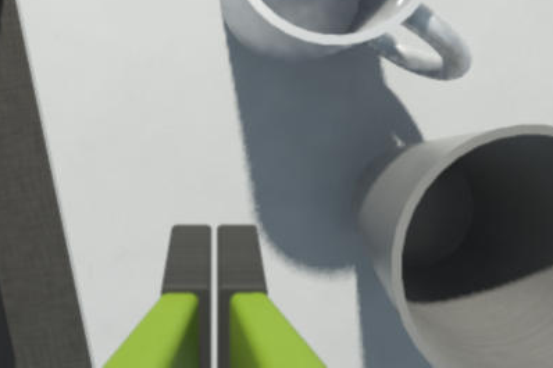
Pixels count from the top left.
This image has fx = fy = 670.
You're trying to reach the cup seen at (514, 247). Move left or right?

Going by the photo, right.

You're trying to reach the point at (132, 317). Move left or right?

Going by the photo, left.

You're trying to reach the point at (100, 315). Move left or right?

Going by the photo, left.

What advance is still needed to bring the fingertips level with the cup seen at (514, 247) in inches?

About 5.1 in along the axis.

Approach-axis distance from fingertips to the point at (132, 317), please. Report lengths in inches.

6.2 in or so.

